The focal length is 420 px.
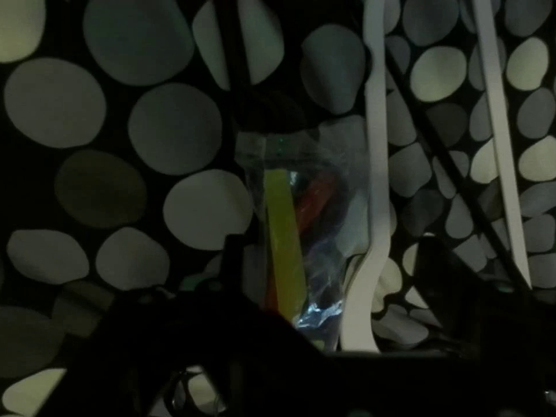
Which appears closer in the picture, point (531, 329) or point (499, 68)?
point (531, 329)

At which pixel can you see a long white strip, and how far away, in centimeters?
(377, 145), 22.7 centimeters

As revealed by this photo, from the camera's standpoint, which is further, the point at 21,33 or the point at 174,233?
the point at 174,233

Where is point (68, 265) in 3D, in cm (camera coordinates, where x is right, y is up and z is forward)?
(-10.9, -3.0, 21.5)

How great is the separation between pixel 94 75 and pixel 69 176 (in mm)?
50

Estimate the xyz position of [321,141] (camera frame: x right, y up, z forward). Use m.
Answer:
(0.021, 0.033, 0.213)

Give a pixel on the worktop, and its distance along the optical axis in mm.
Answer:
[51,98], 180 mm

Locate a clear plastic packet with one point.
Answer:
(285, 243)

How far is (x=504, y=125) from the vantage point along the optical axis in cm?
25.1

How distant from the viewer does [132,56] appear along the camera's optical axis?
0.181 meters

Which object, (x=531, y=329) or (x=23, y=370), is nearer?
(x=531, y=329)

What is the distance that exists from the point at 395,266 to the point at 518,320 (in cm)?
16.2

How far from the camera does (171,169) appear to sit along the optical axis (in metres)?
0.202

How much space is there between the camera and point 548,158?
267mm

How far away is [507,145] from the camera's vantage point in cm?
25.6

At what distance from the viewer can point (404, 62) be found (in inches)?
8.72

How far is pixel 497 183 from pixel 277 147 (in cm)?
15.0

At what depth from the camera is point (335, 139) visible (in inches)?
8.55

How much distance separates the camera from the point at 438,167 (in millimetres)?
247

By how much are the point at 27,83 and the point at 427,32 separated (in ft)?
0.625
